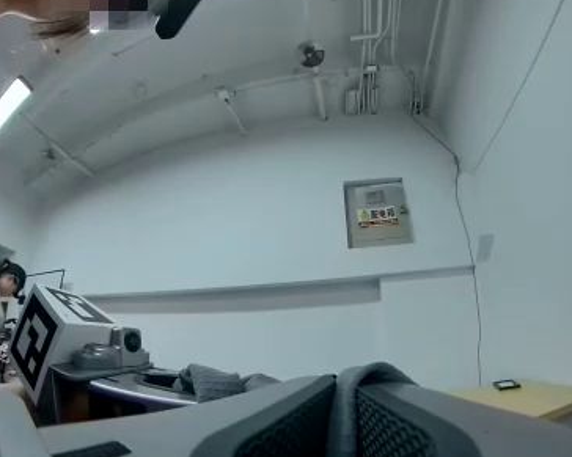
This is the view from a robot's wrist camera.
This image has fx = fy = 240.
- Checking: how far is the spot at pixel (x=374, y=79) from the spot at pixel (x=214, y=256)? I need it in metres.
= 1.88
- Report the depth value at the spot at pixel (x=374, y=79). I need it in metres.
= 1.72
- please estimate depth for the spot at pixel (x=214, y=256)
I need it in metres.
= 1.79
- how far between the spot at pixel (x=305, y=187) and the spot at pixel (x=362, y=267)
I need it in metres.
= 0.76
